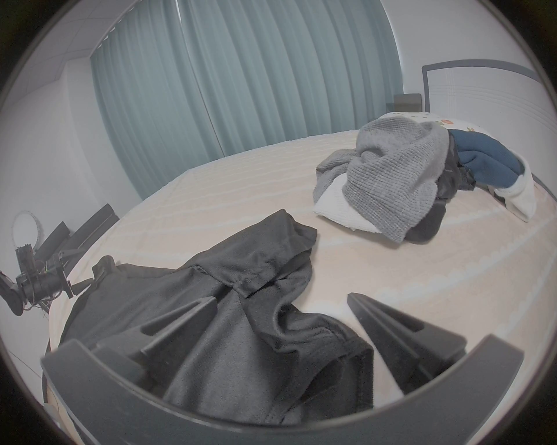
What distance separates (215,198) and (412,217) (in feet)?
1.307

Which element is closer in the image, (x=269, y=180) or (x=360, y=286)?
(x=360, y=286)

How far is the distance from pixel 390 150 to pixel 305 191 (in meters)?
0.171

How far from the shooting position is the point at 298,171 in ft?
1.271

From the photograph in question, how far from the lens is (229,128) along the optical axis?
3.771 feet

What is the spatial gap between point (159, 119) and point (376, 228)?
6.598 ft

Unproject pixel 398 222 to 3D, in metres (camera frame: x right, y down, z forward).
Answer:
(0.109, 0.000, 0.113)

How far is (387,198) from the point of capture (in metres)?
0.115

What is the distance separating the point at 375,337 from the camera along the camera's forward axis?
0.058 meters

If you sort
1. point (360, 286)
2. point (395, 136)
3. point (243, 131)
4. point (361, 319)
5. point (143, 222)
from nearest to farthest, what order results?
point (361, 319) → point (360, 286) → point (395, 136) → point (143, 222) → point (243, 131)

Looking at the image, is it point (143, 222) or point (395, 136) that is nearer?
point (395, 136)

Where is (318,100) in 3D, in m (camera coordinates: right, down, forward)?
(0.310, -0.944, 0.934)

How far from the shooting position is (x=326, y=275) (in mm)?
139

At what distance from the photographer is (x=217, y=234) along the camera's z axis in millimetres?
241

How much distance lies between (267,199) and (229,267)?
0.591 ft

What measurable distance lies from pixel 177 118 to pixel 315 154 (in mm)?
1528

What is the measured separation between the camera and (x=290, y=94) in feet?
3.067

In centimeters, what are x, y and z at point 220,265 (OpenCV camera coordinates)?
(-5.9, 4.3, 14.3)

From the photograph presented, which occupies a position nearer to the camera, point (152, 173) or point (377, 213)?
point (377, 213)

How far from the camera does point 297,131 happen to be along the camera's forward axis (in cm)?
110.2

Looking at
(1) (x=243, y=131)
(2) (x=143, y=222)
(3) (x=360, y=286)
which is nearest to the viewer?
(3) (x=360, y=286)

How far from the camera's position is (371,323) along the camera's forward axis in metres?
0.064

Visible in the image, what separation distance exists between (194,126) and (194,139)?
0.130 meters
